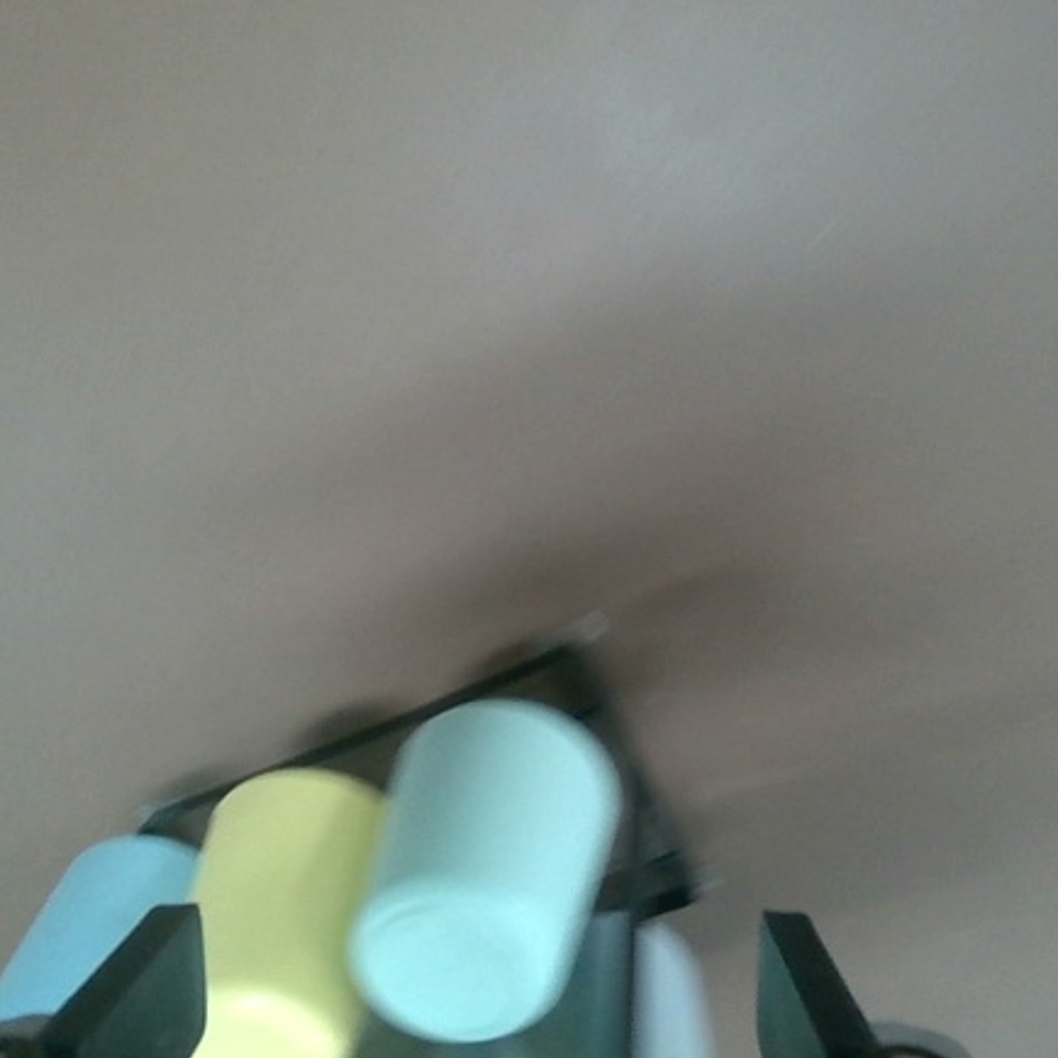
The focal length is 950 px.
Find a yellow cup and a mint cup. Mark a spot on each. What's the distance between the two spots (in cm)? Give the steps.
Yellow cup: at (284, 937), depth ≈ 28.5 cm
Mint cup: at (486, 864), depth ≈ 26.2 cm
Gap across the image ≈ 6.9 cm
Depth gap = 28.5 − 26.2 = 2.3 cm
Straight-line distance = √(gap across the image² + depth gap²) = √(6.9² + 2.3²) = 7.3 cm
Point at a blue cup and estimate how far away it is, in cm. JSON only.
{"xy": [71, 937], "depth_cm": 32.1}
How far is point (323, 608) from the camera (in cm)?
39.8
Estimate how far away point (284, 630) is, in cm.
40.3
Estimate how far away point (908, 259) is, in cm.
33.3
